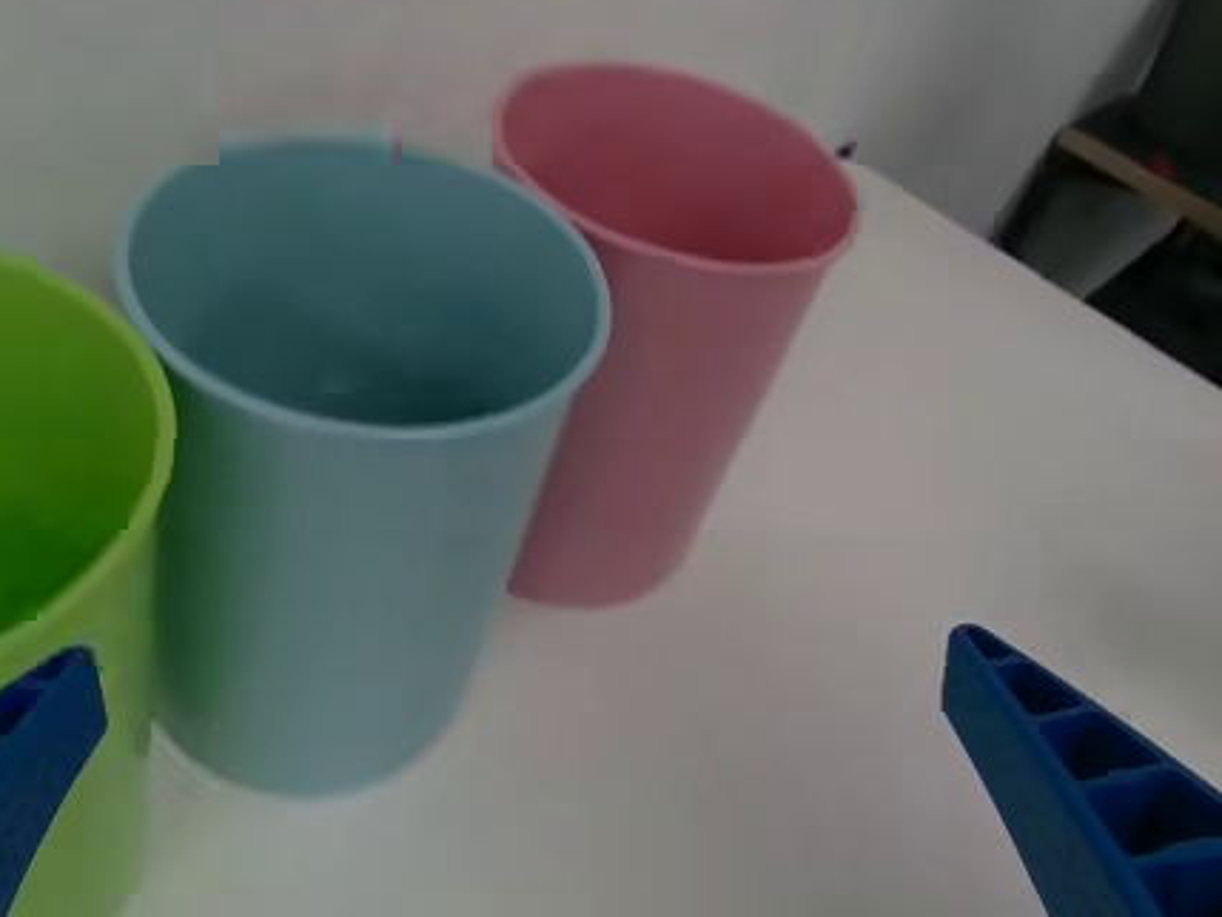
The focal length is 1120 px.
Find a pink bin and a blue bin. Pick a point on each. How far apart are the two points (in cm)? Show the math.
Pink bin: pixel (710, 237), depth ≈ 59.4 cm
Blue bin: pixel (368, 400), depth ≈ 50.6 cm
Offset across the image ≈ 18.7 cm
Depth offset = 59.4 - 50.6 = 8.8 cm
Straight-line distance = √(offset across the image² + depth offset²) = √(18.7² + 8.8²) = 20.7 cm
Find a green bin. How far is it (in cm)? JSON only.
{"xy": [9, 465], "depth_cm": 37.1}
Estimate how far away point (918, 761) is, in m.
0.53
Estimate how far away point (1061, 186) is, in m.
1.56
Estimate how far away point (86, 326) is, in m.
0.33
